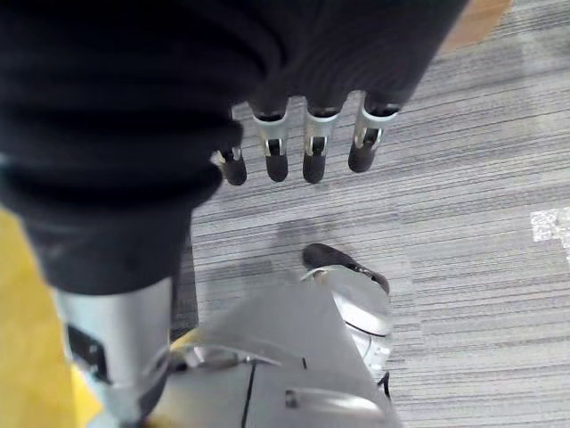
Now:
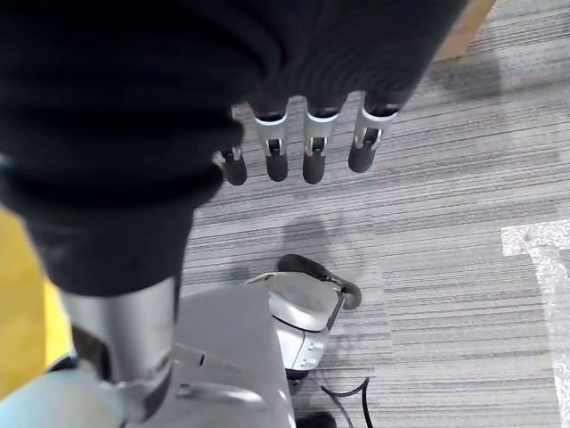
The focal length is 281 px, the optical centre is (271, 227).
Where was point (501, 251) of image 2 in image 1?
[532, 236]
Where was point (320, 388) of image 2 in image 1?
hidden
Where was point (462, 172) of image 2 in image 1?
[489, 158]
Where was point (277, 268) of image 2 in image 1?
[303, 261]
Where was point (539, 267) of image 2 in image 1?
[569, 252]
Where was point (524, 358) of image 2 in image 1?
[557, 343]
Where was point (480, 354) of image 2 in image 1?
[513, 341]
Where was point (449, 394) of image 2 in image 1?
[482, 383]
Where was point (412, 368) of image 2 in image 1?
[444, 359]
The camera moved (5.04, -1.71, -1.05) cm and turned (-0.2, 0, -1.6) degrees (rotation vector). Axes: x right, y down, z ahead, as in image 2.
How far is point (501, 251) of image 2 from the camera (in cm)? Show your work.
Same point in image 1: (532, 236)
Lens distortion: small
Without the rotation = (532, 236) rotated by (0.2, 0, 1.6) degrees = (532, 242)
Parallax in x = 532 - 501 = 31 px
Pixels from centre = 532 - 271 = 261 px
Depth = (focal length · move right - pixels from centre · move ahead) / parallax = (281 · 5.04 - 261 · (-1.05)) / 31 = (1416.24 - (-274.05)) / 31 = 1690.29 / 31 = 54.5 cm
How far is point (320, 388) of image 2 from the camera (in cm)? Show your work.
Same point in image 1: hidden, so can't triangulate
Depth by eye ≈ 60.8 cm
